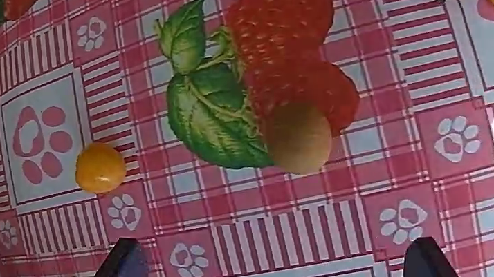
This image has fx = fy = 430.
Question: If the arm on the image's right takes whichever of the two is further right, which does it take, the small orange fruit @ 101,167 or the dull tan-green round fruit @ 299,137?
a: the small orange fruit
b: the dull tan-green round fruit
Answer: b

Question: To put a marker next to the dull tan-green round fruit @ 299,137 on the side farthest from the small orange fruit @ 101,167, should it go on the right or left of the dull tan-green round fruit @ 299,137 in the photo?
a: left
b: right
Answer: b

